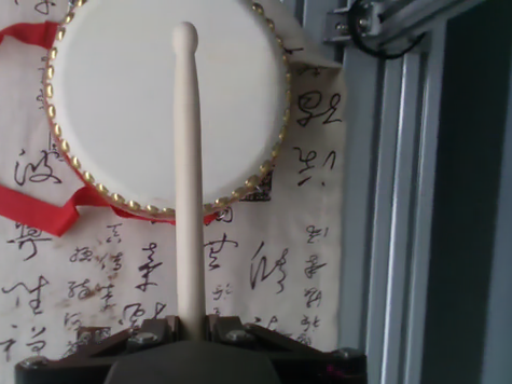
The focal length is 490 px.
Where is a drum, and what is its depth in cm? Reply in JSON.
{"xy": [112, 60], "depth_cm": 31.3}
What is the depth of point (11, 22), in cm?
42.0
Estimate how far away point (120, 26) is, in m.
0.311
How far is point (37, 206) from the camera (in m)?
0.426
